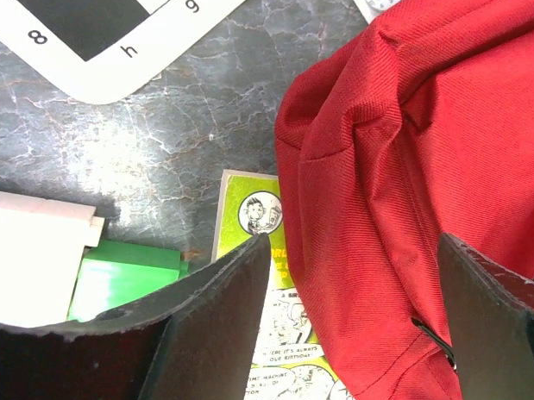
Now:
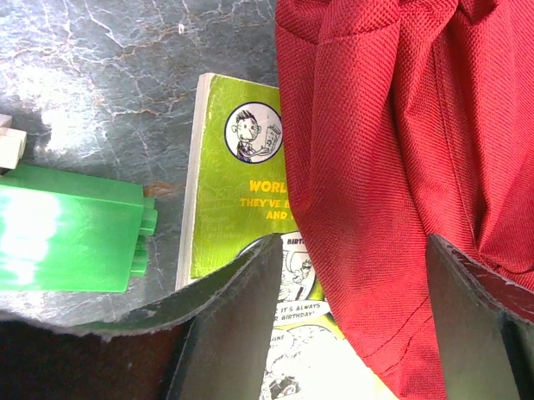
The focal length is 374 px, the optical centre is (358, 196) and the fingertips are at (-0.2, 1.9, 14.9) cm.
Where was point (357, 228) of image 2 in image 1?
[339, 286]
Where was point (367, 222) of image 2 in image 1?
[350, 280]
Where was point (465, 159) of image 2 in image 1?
[432, 228]
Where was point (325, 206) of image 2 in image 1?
[312, 270]
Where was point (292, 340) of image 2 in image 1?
[294, 378]
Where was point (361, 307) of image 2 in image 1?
[350, 351]
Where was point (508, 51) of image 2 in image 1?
[455, 150]
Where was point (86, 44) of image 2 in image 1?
[146, 154]
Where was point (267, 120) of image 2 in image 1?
[271, 203]
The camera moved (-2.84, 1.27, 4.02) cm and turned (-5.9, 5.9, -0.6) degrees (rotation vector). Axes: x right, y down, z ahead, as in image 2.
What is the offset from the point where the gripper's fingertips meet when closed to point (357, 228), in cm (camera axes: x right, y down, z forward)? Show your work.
Same point in image 1: (339, 286)
Lens distortion: small
Without the rotation = (339, 286) rotated by (5.9, -5.9, 0.6) degrees = (300, 246)
Shift in x = 300 − 357 = -57 px
Pixels from centre = 300 − 358 = -58 px
Depth = (focal length × move right − pixels from centre × move ahead) ÷ shift = (374 × (-2.84) − (-58) × 4.02) ÷ (-57) = (-1062.16 − (-233.16)) ÷ (-57) = -829 ÷ (-57) = 14.5 cm
Right of the camera = (x − centre x) × depth ÷ focal length = (357 − 358) × 14.5 ÷ 374 = 0.0 cm
Down from the camera = (y − centre y) × depth ÷ focal length = (228 − 196) × 14.5 ÷ 374 = 1.2 cm
From the fingertips = (right, down, depth) − fingertips = (0.0, 1.2, 14.5) − (-0.2, 1.9, 14.9) = (0.2, -0.7, -0.4) cm
Between the fingers? yes
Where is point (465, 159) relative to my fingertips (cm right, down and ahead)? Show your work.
Same point in image 1: (432, 228)
Lens distortion: small
Without the rotation = (432, 228) rotated by (5.9, -5.9, 0.6) degrees = (392, 190)
Shift in x = 392 − 465 = -73 px
Pixels from centre = 392 − 358 = 34 px
Depth = (focal length × move right − pixels from centre × move ahead) ÷ shift = (374 × (-2.84) − 34 × 4.02) ÷ (-73) = (-1062.16 − 136.68) ÷ (-73) = -1198.84 ÷ (-73) = 16.4 cm
Right of the camera = (x − centre x) × depth ÷ focal length = (465 − 358) × 16.4 ÷ 374 = 4.7 cm
Down from the camera = (y − centre y) × depth ÷ focal length = (159 − 196) × 16.4 ÷ 374 = -1.6 cm
From the fingertips = (right, down, depth) − fingertips = (4.7, -1.6, 16.4) − (-0.2, 1.9, 14.9) = (4.9, -3.5, 1.5) cm
Between the fingers? no
